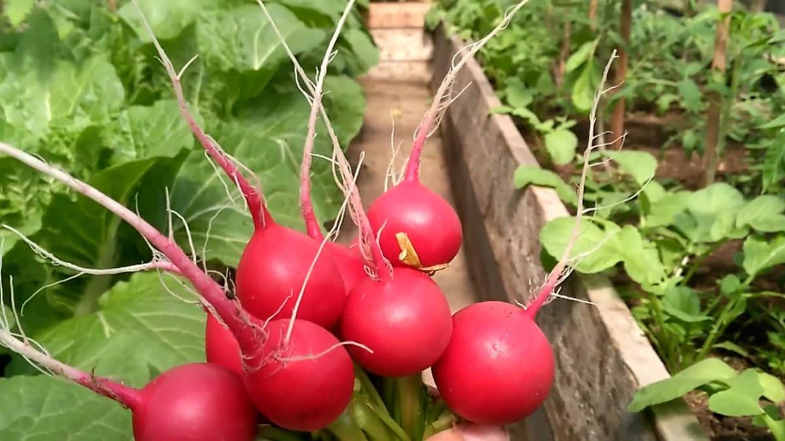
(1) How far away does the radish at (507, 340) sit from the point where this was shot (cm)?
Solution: 27.1
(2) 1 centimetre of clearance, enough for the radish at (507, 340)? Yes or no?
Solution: no
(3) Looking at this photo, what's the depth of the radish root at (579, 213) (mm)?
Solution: 292
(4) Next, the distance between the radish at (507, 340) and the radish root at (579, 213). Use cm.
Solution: 4.4
